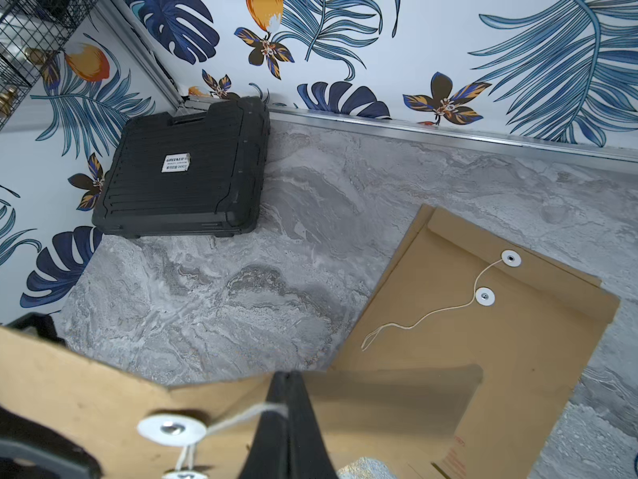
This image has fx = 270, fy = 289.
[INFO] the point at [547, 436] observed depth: 361 millimetres
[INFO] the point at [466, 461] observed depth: 361 millimetres
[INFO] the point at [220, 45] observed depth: 552 millimetres
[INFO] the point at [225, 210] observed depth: 459 millimetres
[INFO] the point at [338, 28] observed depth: 445 millimetres
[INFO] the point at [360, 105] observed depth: 576 millimetres
